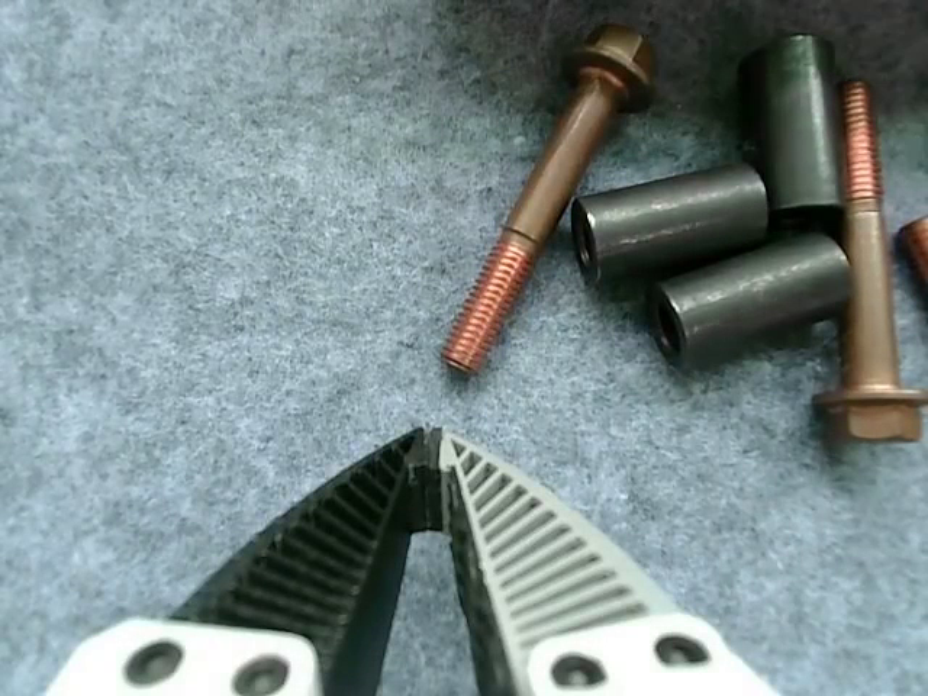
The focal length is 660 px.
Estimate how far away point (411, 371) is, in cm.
12.5
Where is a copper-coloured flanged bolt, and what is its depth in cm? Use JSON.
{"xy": [872, 409], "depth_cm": 11.7}
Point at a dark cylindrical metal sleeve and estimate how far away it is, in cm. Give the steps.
Location: (701, 216)
Edge pixels: (662, 180), (678, 264)
Size in the image = √((678 − 662)² + (264 − 180)²) = 86 px
True size ≈ 1.5 cm
Depth = focal length × true size ÷ size in the image = 660 × 1.5 ÷ 86 = 11.5 cm
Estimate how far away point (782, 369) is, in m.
0.127
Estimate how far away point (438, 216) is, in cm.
12.7
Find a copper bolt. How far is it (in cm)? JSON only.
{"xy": [611, 68], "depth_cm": 12.2}
